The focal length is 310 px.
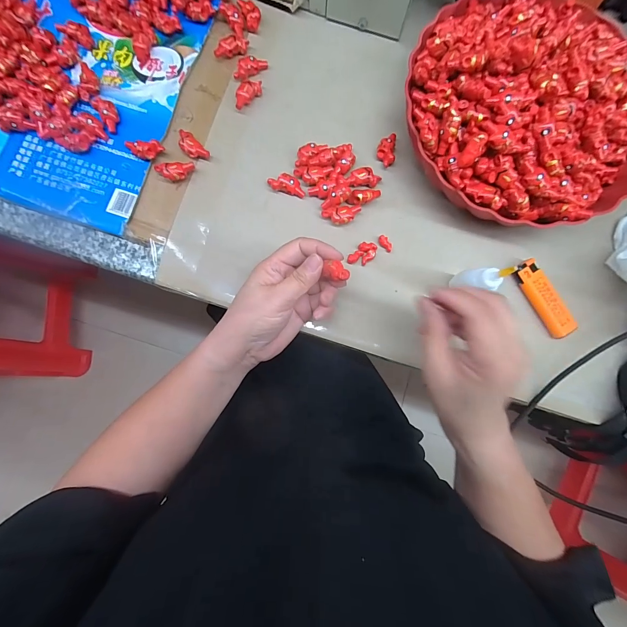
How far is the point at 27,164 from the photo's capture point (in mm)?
318

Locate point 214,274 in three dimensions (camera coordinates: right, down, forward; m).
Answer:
(-0.100, -0.040, 0.316)

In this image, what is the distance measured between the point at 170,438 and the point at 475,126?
377 mm

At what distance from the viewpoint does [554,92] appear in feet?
0.827

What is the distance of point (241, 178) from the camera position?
1.083ft

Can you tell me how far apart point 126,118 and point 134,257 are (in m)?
0.148

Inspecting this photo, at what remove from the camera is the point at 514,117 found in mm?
259

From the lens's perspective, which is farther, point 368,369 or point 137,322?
point 137,322

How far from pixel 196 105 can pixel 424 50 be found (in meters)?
0.236

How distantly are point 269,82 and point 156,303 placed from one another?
103.5 cm

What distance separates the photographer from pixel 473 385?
0.695 feet

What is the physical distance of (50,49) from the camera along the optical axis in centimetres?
32.2

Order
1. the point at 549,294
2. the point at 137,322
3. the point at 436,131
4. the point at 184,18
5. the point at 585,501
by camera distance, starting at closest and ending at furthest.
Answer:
the point at 436,131 → the point at 549,294 → the point at 184,18 → the point at 585,501 → the point at 137,322

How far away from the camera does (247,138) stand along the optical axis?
0.334 m

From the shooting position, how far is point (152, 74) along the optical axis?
335 mm

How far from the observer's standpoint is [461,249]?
323 mm

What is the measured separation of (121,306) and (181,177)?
95.4 cm

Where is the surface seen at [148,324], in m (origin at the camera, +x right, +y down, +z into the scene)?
(-0.628, 0.043, 1.191)

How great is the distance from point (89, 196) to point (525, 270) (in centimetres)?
43.9

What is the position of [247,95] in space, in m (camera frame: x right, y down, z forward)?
(-0.069, -0.229, 0.329)

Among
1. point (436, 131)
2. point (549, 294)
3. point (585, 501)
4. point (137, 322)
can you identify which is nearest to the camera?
point (436, 131)

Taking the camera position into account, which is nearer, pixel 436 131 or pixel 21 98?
pixel 436 131

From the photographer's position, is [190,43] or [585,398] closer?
[585,398]
